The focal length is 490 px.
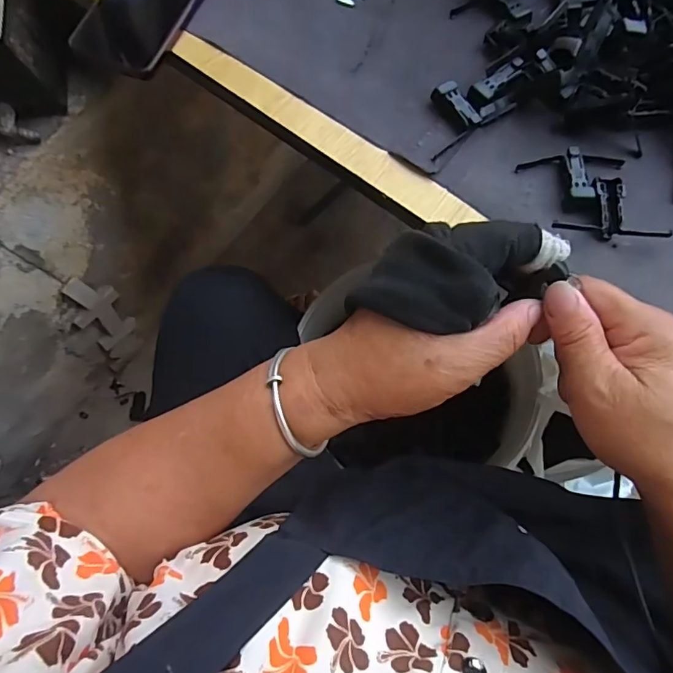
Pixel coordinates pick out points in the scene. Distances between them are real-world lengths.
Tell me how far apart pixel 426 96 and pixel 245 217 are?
0.563 m

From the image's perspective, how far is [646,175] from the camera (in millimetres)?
369

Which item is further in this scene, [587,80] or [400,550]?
[587,80]

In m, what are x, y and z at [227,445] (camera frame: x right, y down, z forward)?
(-0.053, 0.054, 0.251)

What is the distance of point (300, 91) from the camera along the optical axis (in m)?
0.410

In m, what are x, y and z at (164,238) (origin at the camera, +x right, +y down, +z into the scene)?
(-0.264, -0.152, 0.786)

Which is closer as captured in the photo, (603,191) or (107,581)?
(107,581)

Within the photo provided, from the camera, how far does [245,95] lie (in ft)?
1.357

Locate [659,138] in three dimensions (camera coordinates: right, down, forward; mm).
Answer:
(254, -156, 368)

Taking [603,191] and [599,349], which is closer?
[599,349]

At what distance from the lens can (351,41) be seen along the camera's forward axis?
1.389ft

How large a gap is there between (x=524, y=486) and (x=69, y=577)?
391mm

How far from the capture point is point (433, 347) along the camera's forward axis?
21.9 cm

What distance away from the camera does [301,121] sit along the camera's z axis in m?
0.403

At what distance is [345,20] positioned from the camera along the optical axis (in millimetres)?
431

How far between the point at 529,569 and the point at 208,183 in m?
0.726

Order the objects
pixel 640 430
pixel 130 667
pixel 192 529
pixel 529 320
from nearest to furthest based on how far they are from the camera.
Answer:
pixel 130 667
pixel 640 430
pixel 529 320
pixel 192 529

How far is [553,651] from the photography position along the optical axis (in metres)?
0.242

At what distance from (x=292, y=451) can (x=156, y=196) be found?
0.576 metres

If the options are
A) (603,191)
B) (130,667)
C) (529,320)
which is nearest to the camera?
(130,667)

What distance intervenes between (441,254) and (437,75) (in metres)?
0.273

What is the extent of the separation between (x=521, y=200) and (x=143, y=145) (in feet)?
1.608

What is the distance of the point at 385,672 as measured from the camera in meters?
0.212
